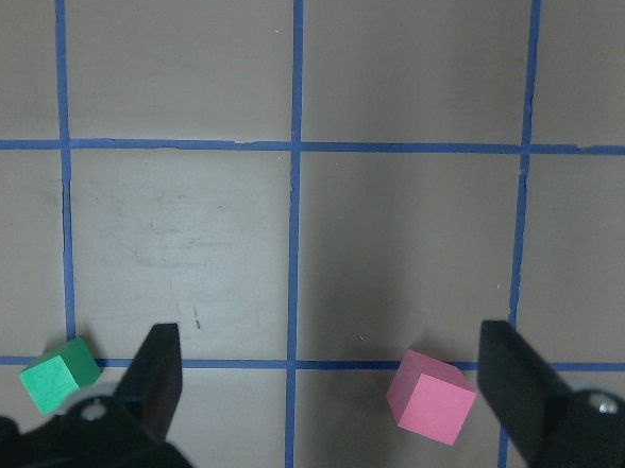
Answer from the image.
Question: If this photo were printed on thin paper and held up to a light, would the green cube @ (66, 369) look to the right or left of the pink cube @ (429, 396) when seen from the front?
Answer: left

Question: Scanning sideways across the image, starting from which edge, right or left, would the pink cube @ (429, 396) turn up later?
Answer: left

